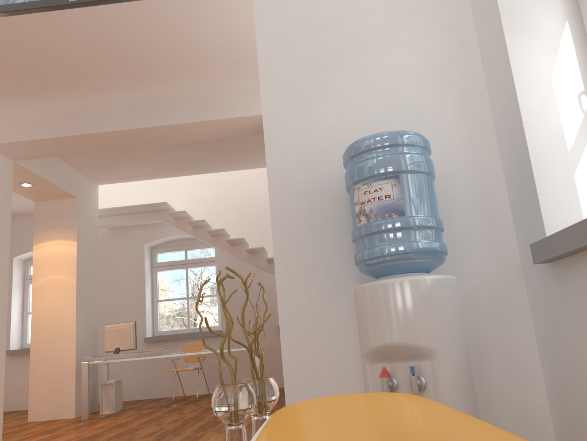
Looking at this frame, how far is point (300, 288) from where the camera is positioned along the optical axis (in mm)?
2344

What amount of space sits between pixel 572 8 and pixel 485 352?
1561 millimetres

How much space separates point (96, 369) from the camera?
24.1 ft

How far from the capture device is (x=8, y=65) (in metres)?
4.66

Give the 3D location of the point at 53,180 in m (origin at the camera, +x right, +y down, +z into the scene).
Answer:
(-3.15, -0.52, 6.68)

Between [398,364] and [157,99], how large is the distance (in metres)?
4.30

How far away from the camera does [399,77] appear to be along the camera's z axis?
8.37 feet

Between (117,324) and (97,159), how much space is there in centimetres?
229

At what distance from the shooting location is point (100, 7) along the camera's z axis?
13.1 ft

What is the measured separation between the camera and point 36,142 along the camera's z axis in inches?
212

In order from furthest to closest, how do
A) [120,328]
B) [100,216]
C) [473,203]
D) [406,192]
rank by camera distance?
[100,216] → [120,328] → [473,203] → [406,192]

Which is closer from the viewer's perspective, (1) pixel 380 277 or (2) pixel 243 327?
(1) pixel 380 277

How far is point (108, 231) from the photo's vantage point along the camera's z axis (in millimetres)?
9173

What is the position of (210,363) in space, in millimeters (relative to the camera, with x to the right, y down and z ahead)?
(-1400, 2401, 8536)

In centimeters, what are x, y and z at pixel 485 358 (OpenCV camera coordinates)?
(84, 60, 223)

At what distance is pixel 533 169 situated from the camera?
2.09m

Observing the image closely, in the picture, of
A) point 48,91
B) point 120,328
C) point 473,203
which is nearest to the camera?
point 473,203

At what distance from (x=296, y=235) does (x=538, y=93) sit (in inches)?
48.0

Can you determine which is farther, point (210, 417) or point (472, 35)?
point (210, 417)

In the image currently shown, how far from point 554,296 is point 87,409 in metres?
5.89

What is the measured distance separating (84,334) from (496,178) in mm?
6358

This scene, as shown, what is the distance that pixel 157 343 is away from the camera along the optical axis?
8.67 m

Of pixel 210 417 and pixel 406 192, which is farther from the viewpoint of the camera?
pixel 210 417
